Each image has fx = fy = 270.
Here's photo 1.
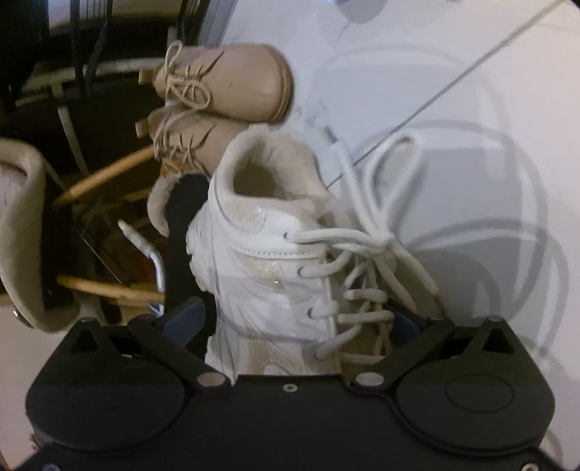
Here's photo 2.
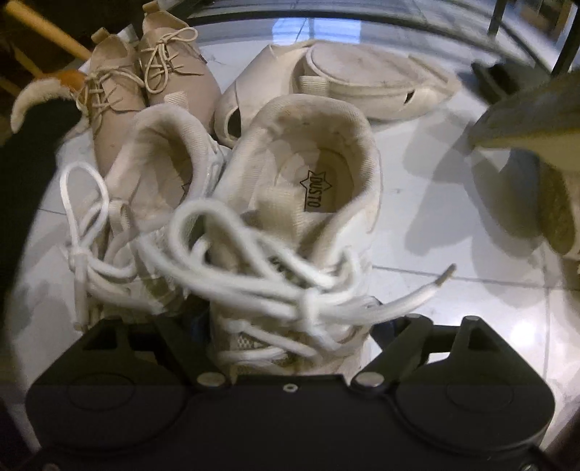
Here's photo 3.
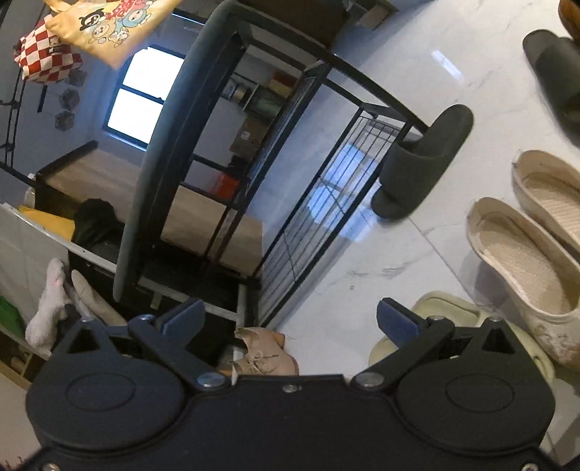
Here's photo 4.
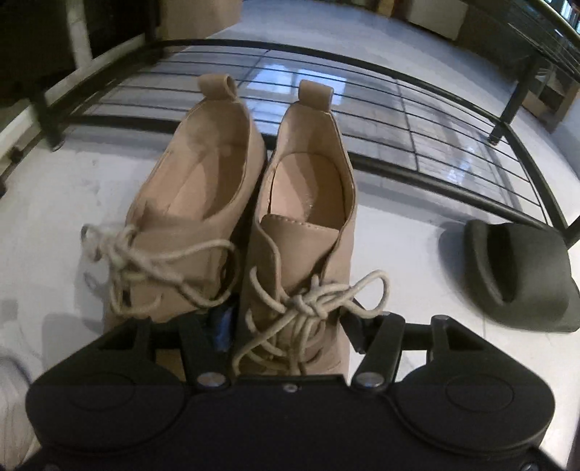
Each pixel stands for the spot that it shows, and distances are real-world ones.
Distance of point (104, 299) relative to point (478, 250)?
35.2 centimeters

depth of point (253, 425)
4.1 centimeters

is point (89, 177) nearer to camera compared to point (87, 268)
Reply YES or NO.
NO

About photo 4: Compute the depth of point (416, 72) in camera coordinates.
56.9 centimeters

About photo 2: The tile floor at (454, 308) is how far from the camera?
18.5 centimeters

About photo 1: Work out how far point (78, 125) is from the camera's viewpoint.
52.2 centimeters

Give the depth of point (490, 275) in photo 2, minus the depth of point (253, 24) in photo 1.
-6.0 centimeters

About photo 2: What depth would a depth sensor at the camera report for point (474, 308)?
18.1 centimeters

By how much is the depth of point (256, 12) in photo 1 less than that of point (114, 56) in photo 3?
21.4 centimeters

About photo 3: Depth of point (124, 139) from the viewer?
258.8 centimeters

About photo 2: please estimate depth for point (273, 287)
8.9 centimeters

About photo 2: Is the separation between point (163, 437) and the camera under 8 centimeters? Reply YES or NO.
YES

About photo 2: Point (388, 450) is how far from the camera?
3.3 centimeters

